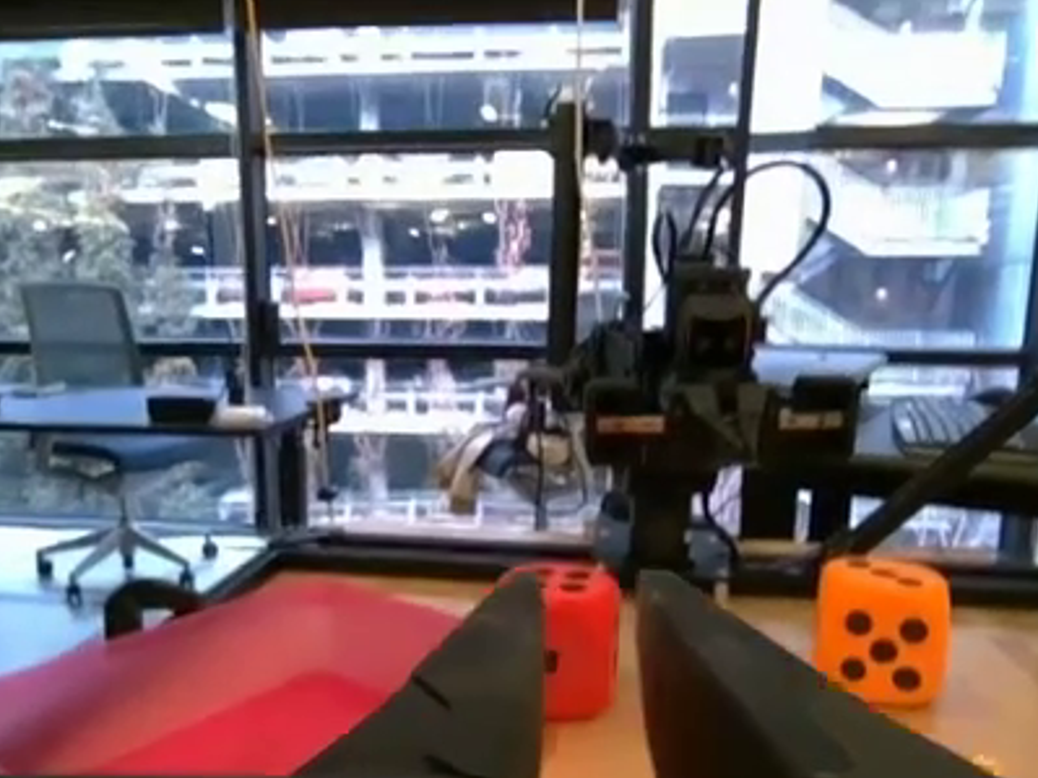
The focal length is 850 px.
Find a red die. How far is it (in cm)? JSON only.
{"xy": [578, 586], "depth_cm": 61.2}
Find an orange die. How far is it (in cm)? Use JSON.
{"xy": [885, 597], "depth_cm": 62.5}
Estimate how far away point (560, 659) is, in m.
0.594
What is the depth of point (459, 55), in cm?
290.8
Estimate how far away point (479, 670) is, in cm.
7.6
